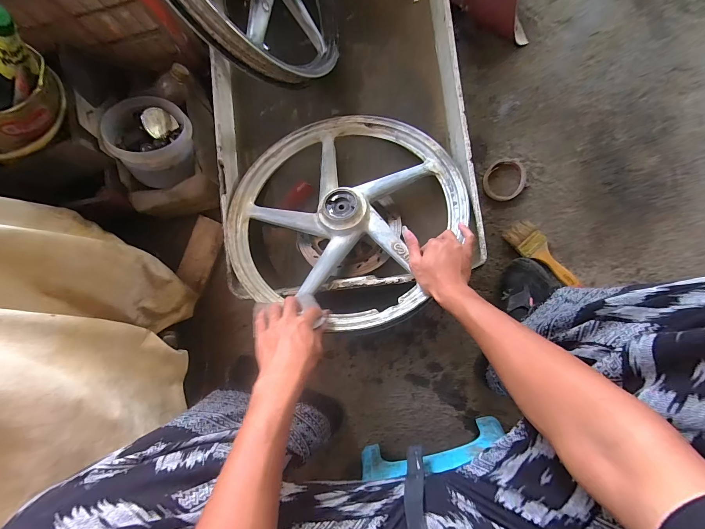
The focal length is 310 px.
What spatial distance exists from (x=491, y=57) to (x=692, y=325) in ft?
2.133

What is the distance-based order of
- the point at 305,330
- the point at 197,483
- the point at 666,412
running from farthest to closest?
the point at 305,330 > the point at 197,483 > the point at 666,412

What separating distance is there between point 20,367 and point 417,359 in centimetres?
61.8

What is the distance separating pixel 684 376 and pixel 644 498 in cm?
10.6

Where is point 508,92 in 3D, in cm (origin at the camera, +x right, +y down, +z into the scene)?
(34.0, -37.3, 67.8)

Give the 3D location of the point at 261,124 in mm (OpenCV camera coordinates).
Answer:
(-231, -354, 789)

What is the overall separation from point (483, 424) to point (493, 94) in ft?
2.267

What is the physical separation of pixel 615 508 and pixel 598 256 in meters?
0.560

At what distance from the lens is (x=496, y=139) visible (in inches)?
26.51

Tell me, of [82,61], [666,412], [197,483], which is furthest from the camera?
[82,61]

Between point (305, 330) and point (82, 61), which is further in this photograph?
point (82, 61)

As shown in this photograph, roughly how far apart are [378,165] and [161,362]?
557mm

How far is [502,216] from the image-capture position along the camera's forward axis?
2.179 feet

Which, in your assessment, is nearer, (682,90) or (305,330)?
(305,330)

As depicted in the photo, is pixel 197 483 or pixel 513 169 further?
pixel 513 169

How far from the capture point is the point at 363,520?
37.2 cm

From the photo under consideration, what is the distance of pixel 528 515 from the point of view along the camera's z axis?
34.4 centimetres

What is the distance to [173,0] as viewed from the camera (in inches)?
16.88

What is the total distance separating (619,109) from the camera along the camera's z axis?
2.126 feet

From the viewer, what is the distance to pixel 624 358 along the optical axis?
28.3 cm

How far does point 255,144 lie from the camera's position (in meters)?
0.810

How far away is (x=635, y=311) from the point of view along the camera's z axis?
0.328 metres

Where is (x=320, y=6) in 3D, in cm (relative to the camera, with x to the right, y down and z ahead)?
(-7.0, -56.6, 68.2)
